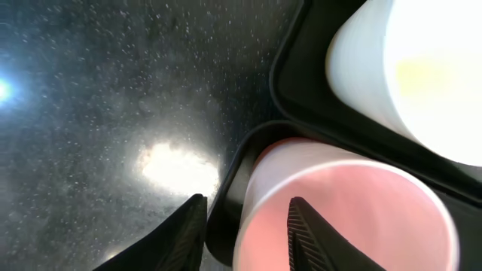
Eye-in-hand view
- What's the hand-relative offset to the black tray at pixel column 275, row 131? (Unit: centimeters) Roughly is fine. Spell it out.
- Two centimetres to the right, one centimetre up, seven centimetres forward.
